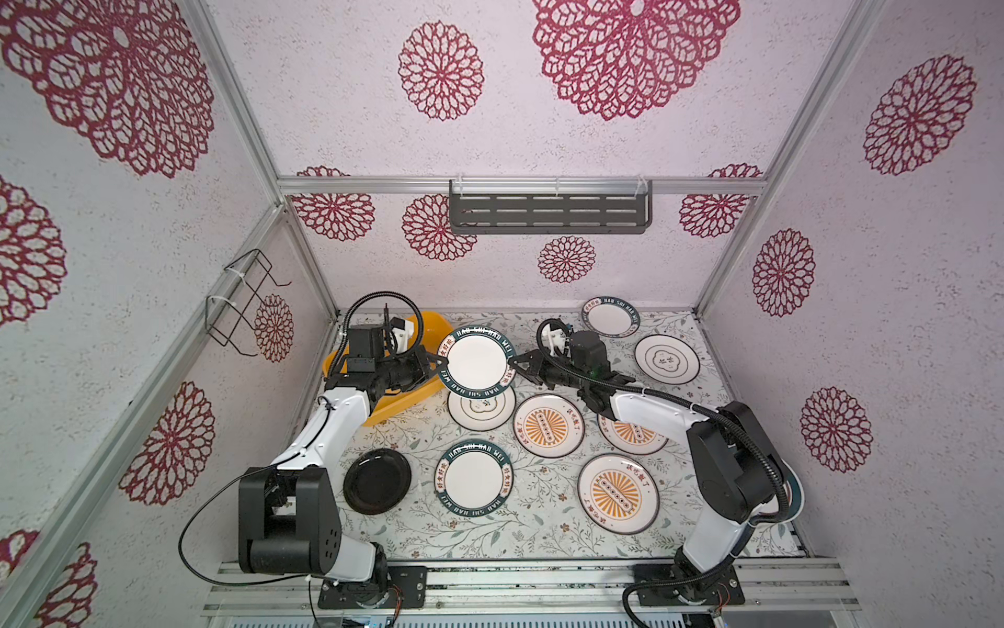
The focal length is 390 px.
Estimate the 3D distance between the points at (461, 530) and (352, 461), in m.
0.307
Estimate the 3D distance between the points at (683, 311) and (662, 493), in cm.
62.8
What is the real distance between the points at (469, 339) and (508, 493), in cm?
35.2
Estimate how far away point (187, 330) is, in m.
0.690
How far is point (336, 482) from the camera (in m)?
0.881
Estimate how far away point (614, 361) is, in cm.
112.4
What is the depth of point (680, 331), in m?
1.199
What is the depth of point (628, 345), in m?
1.163
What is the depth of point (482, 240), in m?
1.112
